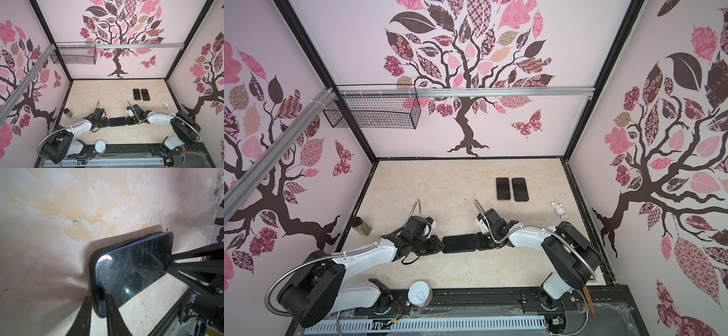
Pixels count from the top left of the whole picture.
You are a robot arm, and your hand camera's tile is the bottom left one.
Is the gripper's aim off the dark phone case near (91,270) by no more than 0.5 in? No
